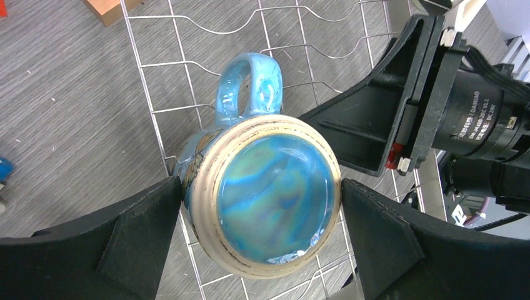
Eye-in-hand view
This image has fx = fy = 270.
Prompt: Calling sorted(objects, key=lambda o: o.y) on pixel coordinates with y pointing down, which is last, the handle located at (254,64) or the blue mug located at (258,172)?
Response: the blue mug

Prompt: If a scanner read this picture from top to bottom, which of the handle located at (254,64) or the blue mug located at (258,172) would get scanned first?
Response: the handle

